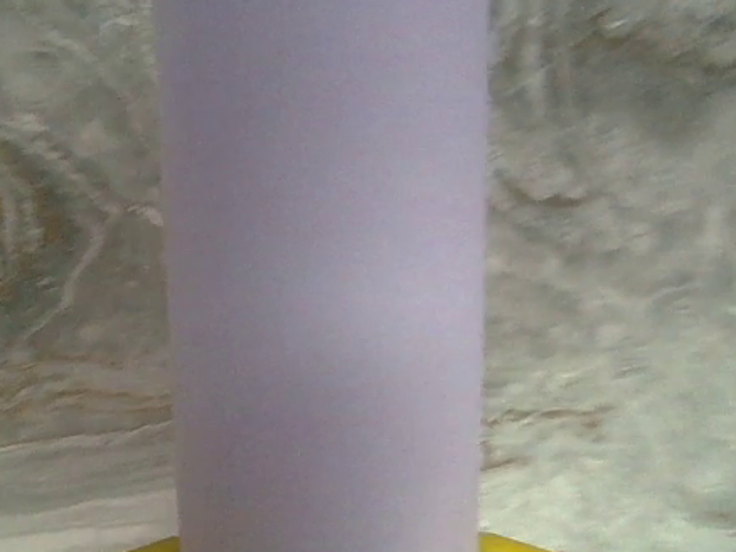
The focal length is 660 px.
the spot at pixel [214, 485] → the sheet @ [319, 337] length (millimeters): 18
farther item, the sheet @ [319, 337] vs the spot at pixel [63, 398]: spot at pixel [63, 398]
distant one of the spot at pixel [80, 211], the spot at pixel [506, 322]: spot at pixel [506, 322]
the spot at pixel [22, 83] z distance from camera (millimeters): 142
the spot at pixel [214, 485] depth from viewpoint (millimeters): 59
distance camera to the spot at pixel [642, 105] (millimeters): 254
lens-to-spot at pixel [735, 219] distance (millimeters): 287
